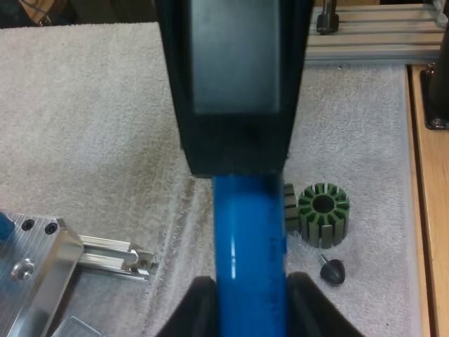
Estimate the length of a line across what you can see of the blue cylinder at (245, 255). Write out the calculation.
Physical size ~ 1.8 cm
Edges: (215, 256), (284, 255)
Size in the image = sqrt((284 - 215)**2 + (256 - 255)**2) = 69 px
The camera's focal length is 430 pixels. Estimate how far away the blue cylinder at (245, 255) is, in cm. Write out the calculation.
Depth = focal length * physical size / size in the image = 430 * 1.8 / 69 = 11.2 cm
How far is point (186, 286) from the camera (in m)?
0.355
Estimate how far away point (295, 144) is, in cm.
42.1
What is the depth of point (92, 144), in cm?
46.5
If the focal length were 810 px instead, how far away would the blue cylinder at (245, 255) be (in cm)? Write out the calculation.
Depth = focal length * physical size / size in the image = 810 * 1.8 / 69 = 21.1 cm
